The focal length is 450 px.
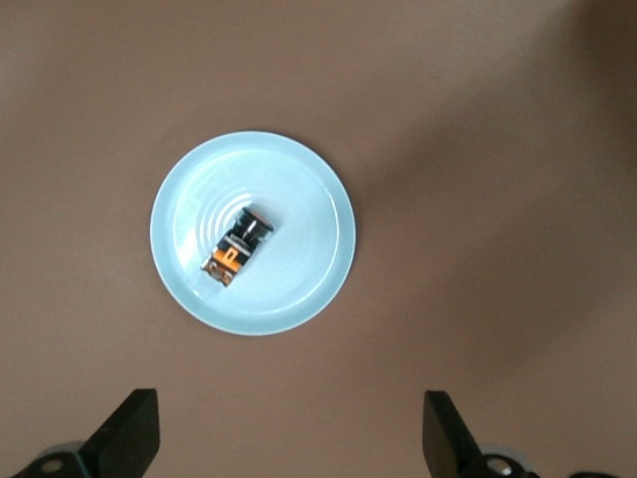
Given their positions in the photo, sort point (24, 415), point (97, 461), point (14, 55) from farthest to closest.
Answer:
point (24, 415)
point (14, 55)
point (97, 461)

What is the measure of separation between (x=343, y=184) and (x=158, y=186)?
172mm

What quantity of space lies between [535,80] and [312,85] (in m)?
0.21

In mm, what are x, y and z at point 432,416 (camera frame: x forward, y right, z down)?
(136, 35, 54)

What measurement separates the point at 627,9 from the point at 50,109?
0.53 metres

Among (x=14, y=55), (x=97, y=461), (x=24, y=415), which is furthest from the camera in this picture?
(x=24, y=415)

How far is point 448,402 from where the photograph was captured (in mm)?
138

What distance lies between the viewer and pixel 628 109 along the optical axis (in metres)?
0.42

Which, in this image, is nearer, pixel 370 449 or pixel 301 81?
pixel 301 81

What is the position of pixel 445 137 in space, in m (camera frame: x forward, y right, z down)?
(0.420, 0.119, -0.094)

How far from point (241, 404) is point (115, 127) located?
291 millimetres

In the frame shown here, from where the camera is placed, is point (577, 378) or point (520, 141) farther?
point (577, 378)

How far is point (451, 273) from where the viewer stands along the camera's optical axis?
17.23 inches

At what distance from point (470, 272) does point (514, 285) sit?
1.85 inches

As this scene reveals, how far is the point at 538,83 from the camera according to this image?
1.363 ft

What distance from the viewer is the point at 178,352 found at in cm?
44.1

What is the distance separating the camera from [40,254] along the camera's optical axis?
0.42m

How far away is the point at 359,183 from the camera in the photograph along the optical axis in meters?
0.42

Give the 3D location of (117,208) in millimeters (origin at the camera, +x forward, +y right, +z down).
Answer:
(420, -187, -28)

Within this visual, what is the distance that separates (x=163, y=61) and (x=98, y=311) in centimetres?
24.2

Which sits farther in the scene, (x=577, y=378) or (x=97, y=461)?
(x=577, y=378)

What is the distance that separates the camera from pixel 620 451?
469 millimetres

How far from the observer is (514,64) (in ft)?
1.35
